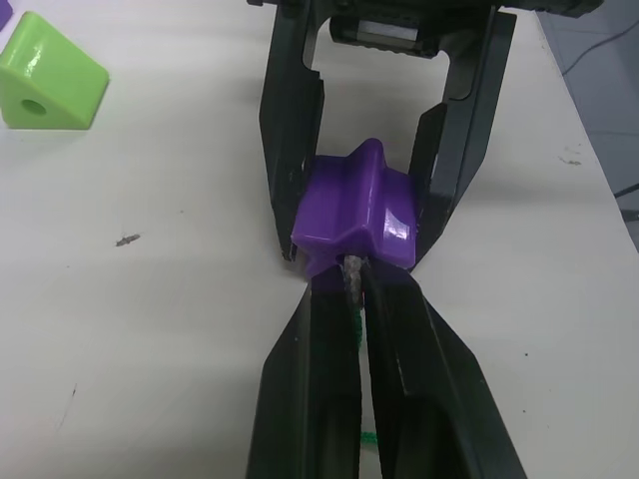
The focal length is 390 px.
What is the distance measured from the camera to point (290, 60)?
108 millimetres

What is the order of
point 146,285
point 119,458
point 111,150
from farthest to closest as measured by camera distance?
point 111,150, point 146,285, point 119,458

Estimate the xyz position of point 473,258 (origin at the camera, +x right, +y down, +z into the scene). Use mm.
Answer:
(49, 7, 125)

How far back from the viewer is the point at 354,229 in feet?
0.318

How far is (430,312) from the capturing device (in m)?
0.075

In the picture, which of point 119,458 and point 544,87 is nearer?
point 119,458

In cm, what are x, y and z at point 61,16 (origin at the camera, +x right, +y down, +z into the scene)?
(-12.3, -10.5, 18.3)

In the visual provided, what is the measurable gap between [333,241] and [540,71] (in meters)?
0.139

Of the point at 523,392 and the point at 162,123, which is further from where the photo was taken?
the point at 162,123

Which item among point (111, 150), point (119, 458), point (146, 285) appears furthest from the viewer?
point (111, 150)

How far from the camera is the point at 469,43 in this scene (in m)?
0.108

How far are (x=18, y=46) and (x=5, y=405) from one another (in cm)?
11.3

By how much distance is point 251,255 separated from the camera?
12.4 centimetres

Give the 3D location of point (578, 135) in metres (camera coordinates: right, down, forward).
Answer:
(0.102, -0.040, 0.152)

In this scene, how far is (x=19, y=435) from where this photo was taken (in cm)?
9.9

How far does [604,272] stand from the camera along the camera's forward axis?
12.4cm

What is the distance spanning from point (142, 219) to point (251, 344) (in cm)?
5.7

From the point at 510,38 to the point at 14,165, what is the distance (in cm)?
16.9

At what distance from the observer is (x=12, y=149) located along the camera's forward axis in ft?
0.474

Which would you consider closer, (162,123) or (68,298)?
(68,298)

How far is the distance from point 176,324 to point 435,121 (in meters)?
0.093

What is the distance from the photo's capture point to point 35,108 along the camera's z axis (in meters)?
0.141

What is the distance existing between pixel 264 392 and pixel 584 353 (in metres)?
0.098
